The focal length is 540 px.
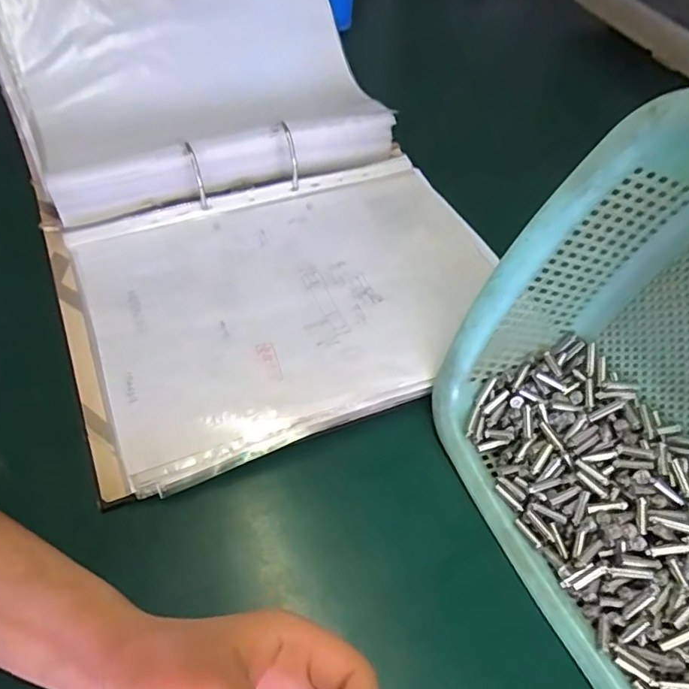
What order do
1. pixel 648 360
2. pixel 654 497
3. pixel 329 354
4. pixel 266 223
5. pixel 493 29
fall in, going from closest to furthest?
pixel 654 497
pixel 648 360
pixel 329 354
pixel 266 223
pixel 493 29

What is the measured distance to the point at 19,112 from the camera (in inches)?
18.22

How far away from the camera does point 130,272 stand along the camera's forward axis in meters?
0.40

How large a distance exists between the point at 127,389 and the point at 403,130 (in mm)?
847

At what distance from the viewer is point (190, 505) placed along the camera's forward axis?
0.31m

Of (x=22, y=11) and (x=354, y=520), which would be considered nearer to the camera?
(x=354, y=520)

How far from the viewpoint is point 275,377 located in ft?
1.17

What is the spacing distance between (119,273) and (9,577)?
23.5 cm

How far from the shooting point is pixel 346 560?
12.32 inches

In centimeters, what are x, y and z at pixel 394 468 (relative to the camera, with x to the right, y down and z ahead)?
(3.2, 8.5, 34.7)

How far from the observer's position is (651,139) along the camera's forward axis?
257 millimetres

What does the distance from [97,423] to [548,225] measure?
29.4cm

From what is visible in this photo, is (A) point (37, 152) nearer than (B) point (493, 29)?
Yes

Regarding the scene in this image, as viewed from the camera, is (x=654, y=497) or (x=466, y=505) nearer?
(x=654, y=497)

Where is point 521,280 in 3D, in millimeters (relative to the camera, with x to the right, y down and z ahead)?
(97, -32, 312)

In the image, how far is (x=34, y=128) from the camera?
0.46 m

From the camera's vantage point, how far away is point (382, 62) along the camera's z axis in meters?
1.02

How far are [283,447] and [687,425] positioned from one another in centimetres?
23.2

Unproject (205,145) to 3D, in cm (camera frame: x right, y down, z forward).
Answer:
(-11.3, -15.4, 45.4)

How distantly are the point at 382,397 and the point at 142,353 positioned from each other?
16.3 cm

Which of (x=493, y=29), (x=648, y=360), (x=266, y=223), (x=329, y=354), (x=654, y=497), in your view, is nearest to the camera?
(x=654, y=497)

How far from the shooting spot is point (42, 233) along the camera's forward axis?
44.6 cm
